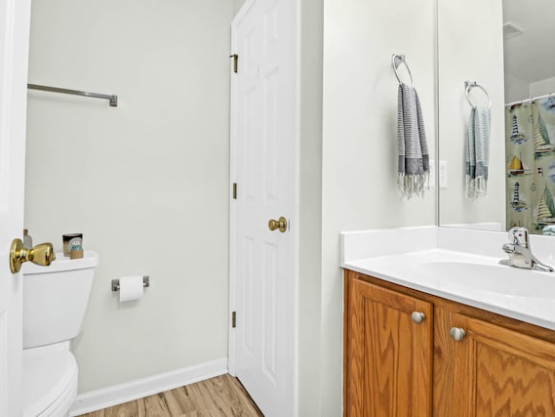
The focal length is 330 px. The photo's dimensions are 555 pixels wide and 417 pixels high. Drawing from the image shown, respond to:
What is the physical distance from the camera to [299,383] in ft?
4.22

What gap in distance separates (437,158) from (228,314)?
4.62 feet

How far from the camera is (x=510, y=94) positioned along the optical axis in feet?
4.11

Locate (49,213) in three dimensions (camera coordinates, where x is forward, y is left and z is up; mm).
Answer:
(1510, 1043, -22)

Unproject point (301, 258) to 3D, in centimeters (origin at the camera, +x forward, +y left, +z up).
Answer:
(127, -9, -19)

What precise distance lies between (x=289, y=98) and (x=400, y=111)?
44 cm

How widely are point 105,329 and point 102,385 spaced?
275 millimetres

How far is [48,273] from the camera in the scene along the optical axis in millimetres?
1284

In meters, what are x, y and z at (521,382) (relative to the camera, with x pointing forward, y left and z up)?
(0.70, -0.52, -0.37)

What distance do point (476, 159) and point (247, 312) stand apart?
131cm

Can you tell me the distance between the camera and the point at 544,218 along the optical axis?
1.14 meters

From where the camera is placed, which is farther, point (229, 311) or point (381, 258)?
point (229, 311)

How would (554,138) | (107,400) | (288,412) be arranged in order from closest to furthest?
(554,138) → (288,412) → (107,400)

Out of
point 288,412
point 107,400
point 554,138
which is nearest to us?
point 554,138

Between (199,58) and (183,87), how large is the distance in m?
0.20

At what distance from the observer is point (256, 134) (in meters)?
1.65

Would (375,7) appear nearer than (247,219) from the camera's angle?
Yes

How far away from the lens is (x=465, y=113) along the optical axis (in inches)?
55.6

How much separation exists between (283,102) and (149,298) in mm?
1210

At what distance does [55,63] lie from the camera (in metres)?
1.53

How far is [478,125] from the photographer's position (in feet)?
4.54

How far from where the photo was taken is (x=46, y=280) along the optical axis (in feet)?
4.22

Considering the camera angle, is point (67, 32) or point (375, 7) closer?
point (375, 7)
